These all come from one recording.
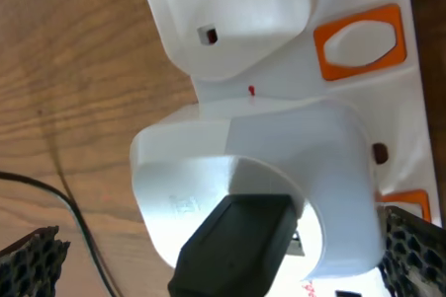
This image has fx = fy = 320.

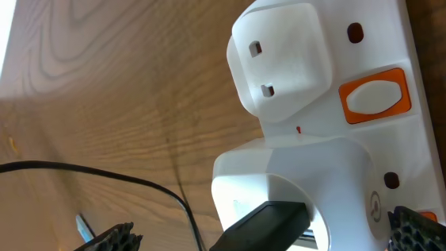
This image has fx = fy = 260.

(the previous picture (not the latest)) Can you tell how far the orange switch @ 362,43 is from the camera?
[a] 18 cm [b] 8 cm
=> [b] 8 cm
